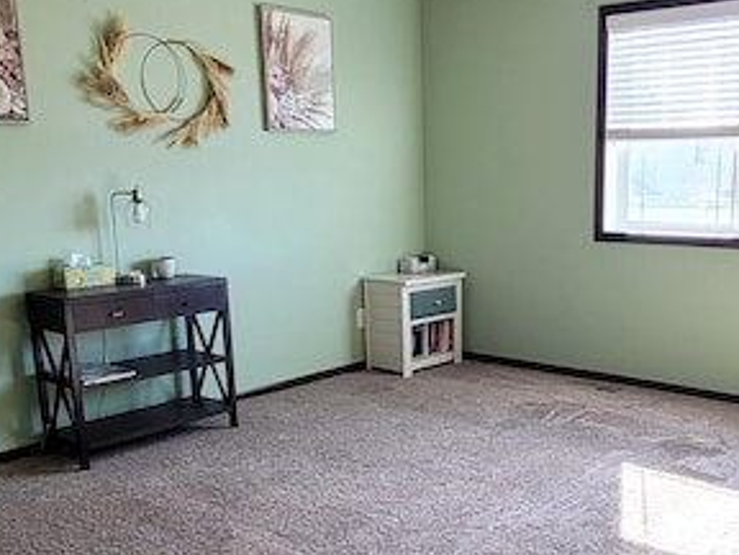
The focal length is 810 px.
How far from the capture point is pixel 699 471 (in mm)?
3257

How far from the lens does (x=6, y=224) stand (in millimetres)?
3932

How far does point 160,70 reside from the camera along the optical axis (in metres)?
4.38

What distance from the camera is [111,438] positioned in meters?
3.87

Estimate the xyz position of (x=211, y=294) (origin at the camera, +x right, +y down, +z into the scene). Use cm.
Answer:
(-76, 10, 421)

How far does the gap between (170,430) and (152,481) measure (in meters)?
0.59

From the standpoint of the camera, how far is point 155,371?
4.11m

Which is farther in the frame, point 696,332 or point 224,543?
point 696,332

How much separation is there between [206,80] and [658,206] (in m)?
2.57

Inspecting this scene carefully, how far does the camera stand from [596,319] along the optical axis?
4829 mm

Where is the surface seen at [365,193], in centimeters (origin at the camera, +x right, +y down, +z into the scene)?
(0, -53, 538)

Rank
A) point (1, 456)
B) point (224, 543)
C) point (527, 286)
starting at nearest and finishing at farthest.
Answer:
point (224, 543)
point (1, 456)
point (527, 286)

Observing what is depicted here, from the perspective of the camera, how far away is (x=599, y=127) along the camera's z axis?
15.4 feet

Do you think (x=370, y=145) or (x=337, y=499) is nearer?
(x=337, y=499)

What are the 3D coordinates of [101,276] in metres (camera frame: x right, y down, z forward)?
(-1.23, 0.01, 4.06)

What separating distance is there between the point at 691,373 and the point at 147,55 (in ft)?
11.0

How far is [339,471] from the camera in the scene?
140 inches

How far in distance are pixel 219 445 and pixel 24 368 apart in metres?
0.94

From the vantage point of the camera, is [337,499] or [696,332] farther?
[696,332]

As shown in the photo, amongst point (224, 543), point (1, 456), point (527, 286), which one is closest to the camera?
point (224, 543)

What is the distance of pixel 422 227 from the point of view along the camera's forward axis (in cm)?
578

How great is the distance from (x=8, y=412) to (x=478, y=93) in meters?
3.26

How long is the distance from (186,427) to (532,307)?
2.26 metres
